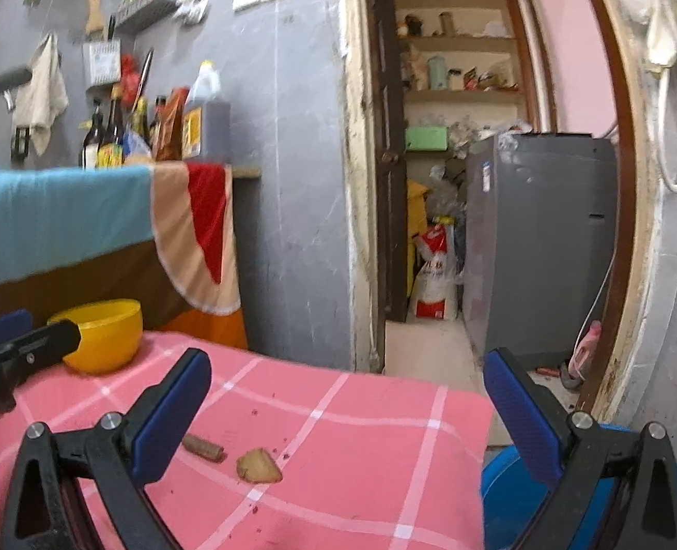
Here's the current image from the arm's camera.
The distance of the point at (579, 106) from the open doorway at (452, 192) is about 798 mm.
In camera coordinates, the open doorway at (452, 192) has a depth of 1476 mm.
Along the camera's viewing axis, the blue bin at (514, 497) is 287 mm out.
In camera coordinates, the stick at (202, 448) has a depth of 210 mm.
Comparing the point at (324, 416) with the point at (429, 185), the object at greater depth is the point at (429, 185).
